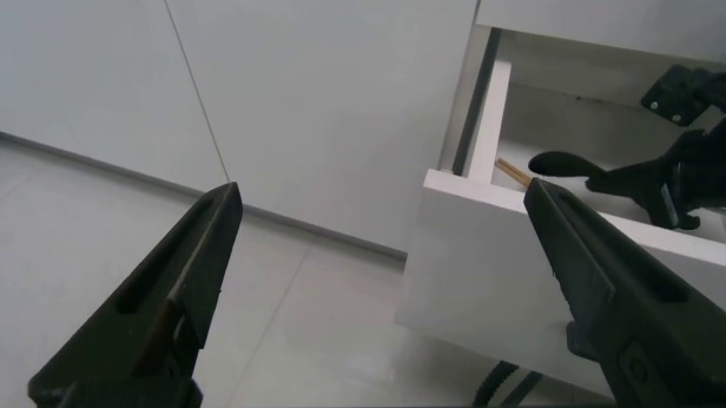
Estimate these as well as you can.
What distance separates the spot at pixel <103, 315> from the spot at pixel <583, 131> (centimetres)?
Answer: 61.0
Compared to the spot at pixel <103, 315>, how much farther from the lens is the spot at pixel <229, 104> (centimetres)?
Answer: 50.5
please estimate depth for the spot at pixel <583, 131>
Give it in centimetres.
Answer: 54.7
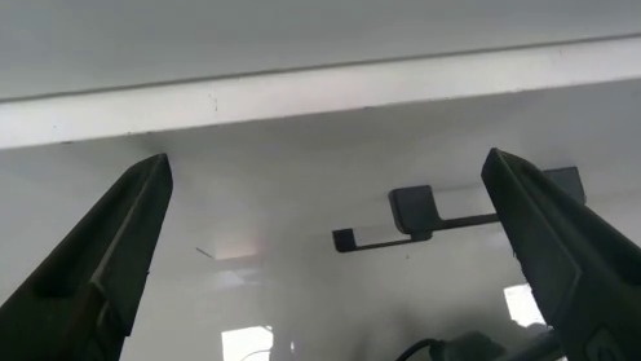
What distance separates the spot at pixel <198, 337> from the spot at pixel <261, 337> (centimetres)?
Answer: 8.5
please estimate depth for the spot at pixel <511, 192>
Give it in centimetres.
Answer: 11.0
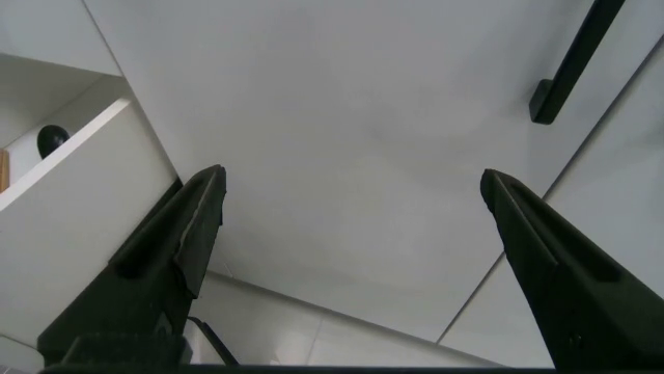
What distance separates the spot at pixel <365, 159> from the spot at pixel <641, 49> (centimetres)?
Answer: 19.1
please estimate depth for the spot at pixel <641, 49>
Give it in centimetres.
Answer: 17.2
